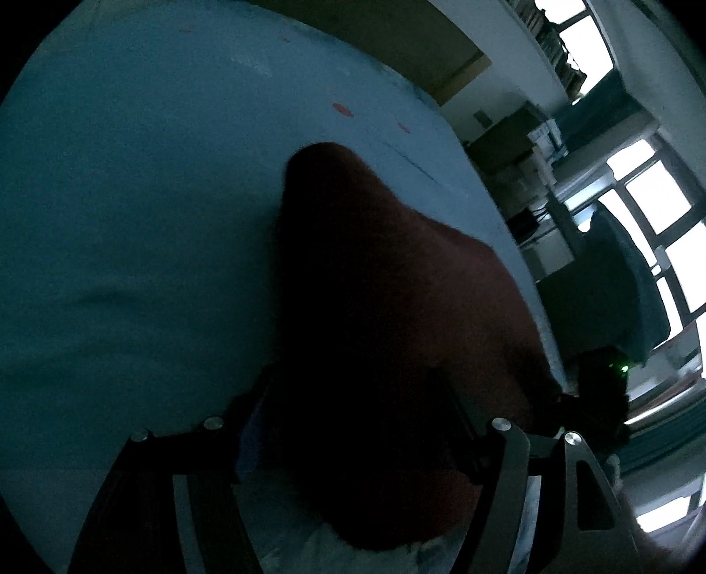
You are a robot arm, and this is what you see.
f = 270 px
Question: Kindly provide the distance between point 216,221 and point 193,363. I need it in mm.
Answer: Around 102 millimetres, point to point.

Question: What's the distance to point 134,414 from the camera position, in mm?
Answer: The camera is 94 millimetres from point 134,414.

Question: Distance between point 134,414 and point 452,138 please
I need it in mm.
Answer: I'd say 1338 millimetres.

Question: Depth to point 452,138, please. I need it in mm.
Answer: It's 1036 millimetres away.

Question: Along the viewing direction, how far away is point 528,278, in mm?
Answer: The camera is 738 millimetres from point 528,278.

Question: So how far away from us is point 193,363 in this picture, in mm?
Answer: I'd estimate 127 millimetres.

